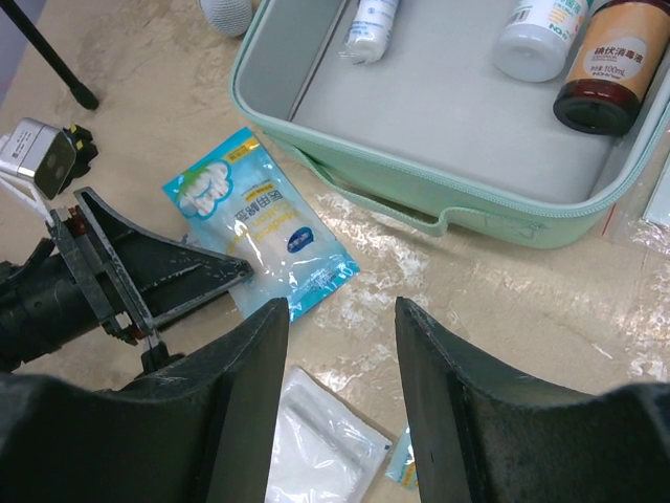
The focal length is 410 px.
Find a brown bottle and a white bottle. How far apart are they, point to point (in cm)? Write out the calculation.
Brown bottle: at (599, 102), depth ≈ 23.0 cm
White bottle: at (540, 31), depth ≈ 24.4 cm
Offset in the image plane ≈ 5.4 cm
Depth offset = 24.4 − 23.0 = 1.4 cm
Straight-line distance = √(offset in the image plane² + depth offset²) = √(5.4² + 1.4²) = 5.6 cm
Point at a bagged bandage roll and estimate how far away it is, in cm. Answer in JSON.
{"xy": [245, 212], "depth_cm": 33.6}
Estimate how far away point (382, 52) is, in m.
0.31
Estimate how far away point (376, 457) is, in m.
0.28
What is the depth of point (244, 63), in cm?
28.1
